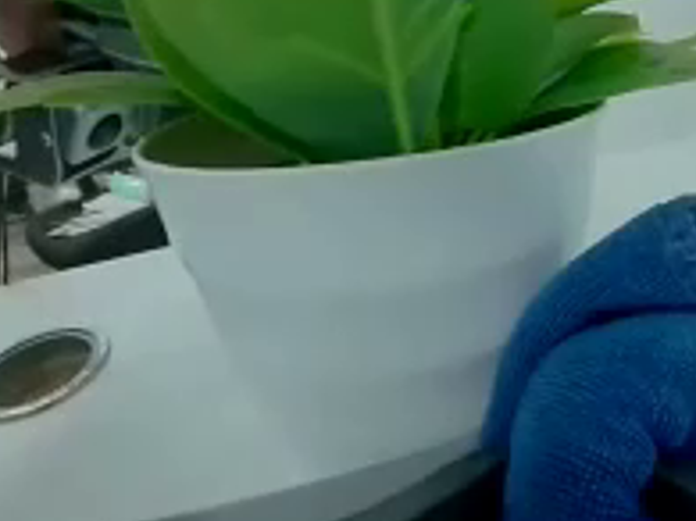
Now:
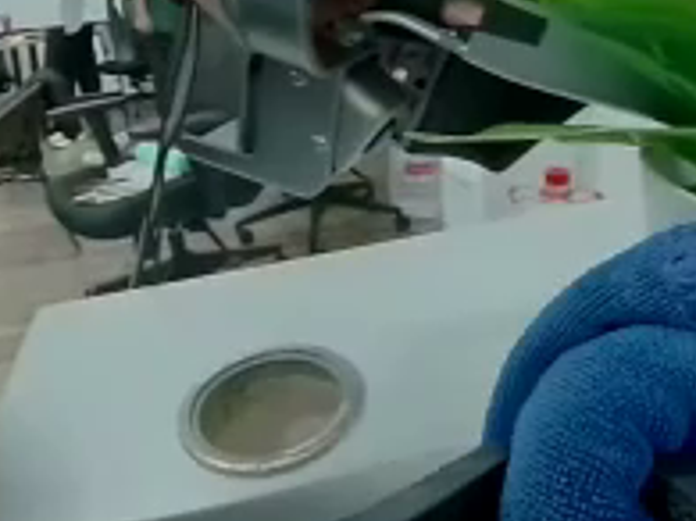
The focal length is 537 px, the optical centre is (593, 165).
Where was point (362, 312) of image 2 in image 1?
[154, 298]
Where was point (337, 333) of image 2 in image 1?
[125, 316]
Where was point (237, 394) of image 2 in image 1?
[32, 372]
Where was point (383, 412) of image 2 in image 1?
[121, 379]
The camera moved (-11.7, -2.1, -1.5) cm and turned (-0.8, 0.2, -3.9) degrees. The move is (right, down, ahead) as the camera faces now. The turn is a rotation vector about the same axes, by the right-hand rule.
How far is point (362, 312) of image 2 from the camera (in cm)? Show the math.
Match in image 1: (154, 298)
Lens distortion: too large to triangulate
Depth by eye ≈ 23.9 cm
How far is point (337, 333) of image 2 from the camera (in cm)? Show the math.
Match in image 1: (125, 316)
Lens distortion: too large to triangulate
Depth by eye ≈ 22.3 cm
